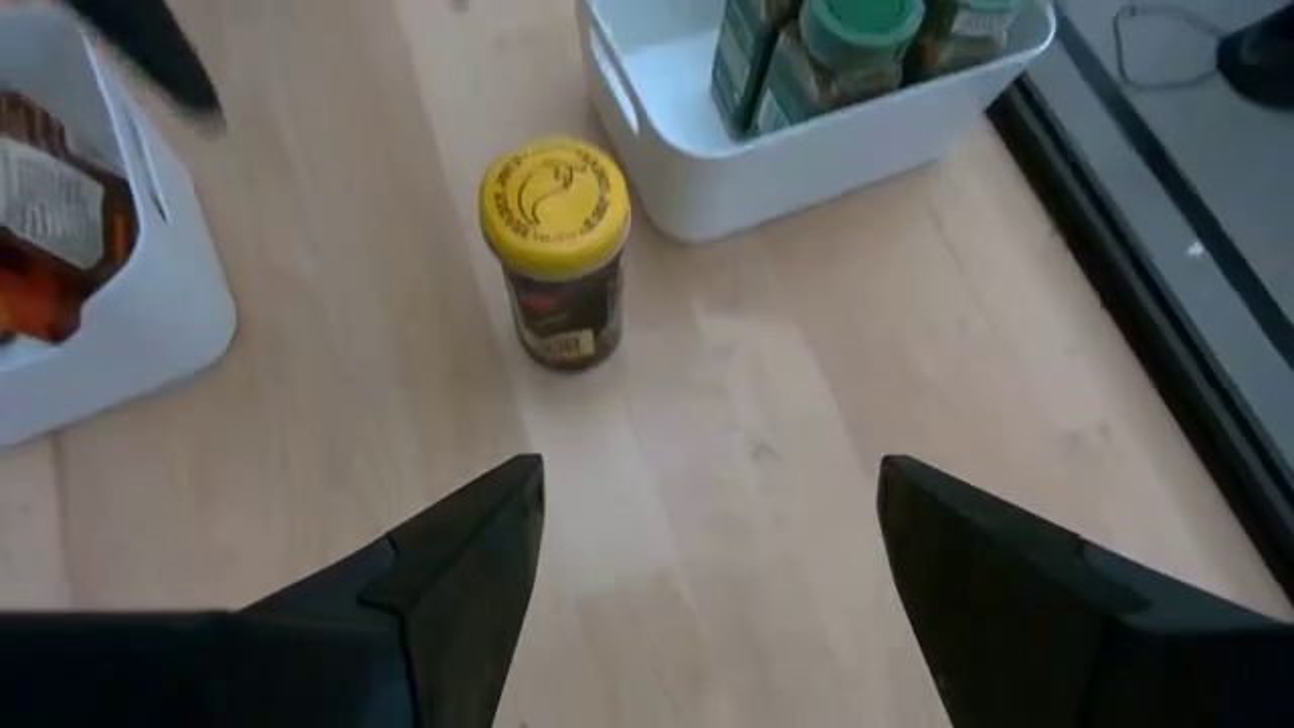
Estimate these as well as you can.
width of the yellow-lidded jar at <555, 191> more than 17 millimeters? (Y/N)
Y.
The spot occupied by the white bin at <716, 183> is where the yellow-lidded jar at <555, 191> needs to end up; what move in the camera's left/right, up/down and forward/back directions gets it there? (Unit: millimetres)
right by 58, up by 20 and forward by 64
